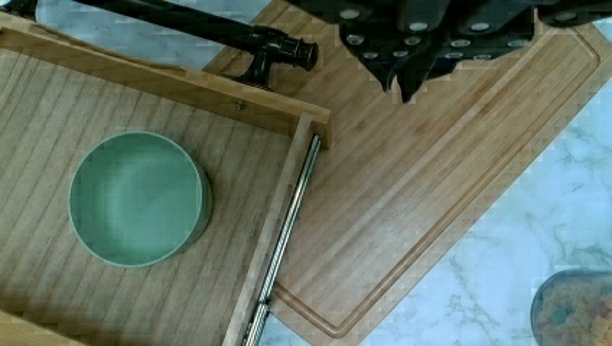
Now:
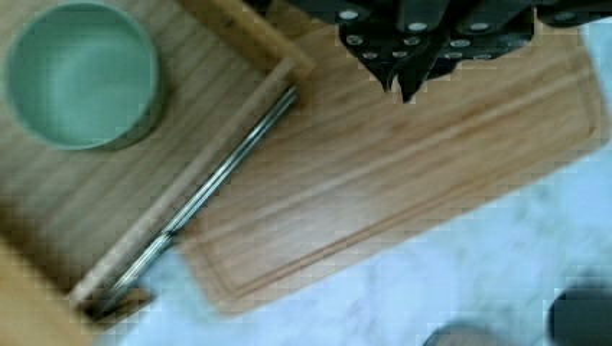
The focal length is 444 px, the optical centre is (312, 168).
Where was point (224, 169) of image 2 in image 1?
[287, 228]
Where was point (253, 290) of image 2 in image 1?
[354, 324]
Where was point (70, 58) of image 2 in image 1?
[120, 186]
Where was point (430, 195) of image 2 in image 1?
[476, 175]
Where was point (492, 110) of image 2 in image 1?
[499, 77]
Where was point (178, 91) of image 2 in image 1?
[218, 176]
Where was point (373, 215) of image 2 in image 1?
[432, 214]
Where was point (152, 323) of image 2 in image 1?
out of view
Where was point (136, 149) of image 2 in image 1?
[204, 240]
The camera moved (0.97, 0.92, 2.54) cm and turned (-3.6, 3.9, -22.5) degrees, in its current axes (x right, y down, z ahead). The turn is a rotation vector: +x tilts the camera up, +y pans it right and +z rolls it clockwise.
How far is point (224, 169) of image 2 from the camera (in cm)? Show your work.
In image 1: (287, 228)
Lens distortion: small
Without the rotation = (287, 228) rotated by (3.6, -3.9, 22.5) degrees = (242, 181)
Parallax in x = 242 − 224 = 18 px
Pixels from centre = 242 − 312 = -70 px
Depth = (focal length × move right − pixels from centre × move ahead) ÷ parallax = (444 × 0.97 − (-70) × 2.54) ÷ 18 = (430.68 − (-177.8)) ÷ 18 = 608.48 ÷ 18 = 33.8 cm
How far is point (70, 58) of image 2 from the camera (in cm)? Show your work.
In image 1: (120, 186)
Lens distortion: small
Without the rotation = (120, 186) rotated by (3.6, -3.9, 22.5) degrees = (96, 75)
Parallax in x = 96 − 70 = 26 px
Pixels from centre = 96 − 312 = -216 px
Depth = (focal length × move right − pixels from centre × move ahead) ÷ parallax = (444 × 0.97 − (-216) × 2.54) ÷ 26 = (430.68 − (-548.64)) ÷ 26 = 979.32 ÷ 26 = 37.7 cm
